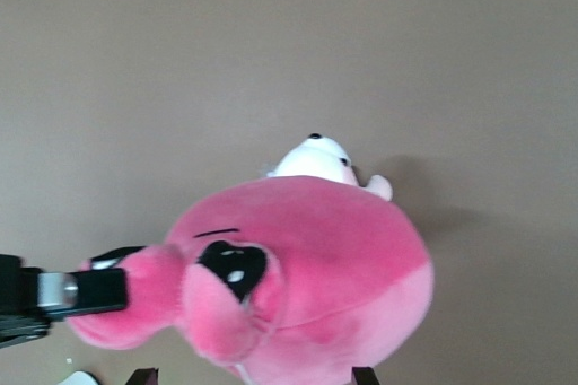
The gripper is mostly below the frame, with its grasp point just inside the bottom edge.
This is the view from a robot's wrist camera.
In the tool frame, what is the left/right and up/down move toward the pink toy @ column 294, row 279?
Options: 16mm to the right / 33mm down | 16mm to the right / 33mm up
16mm to the right / 33mm up
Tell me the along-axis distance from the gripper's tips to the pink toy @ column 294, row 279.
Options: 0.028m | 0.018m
0.028m
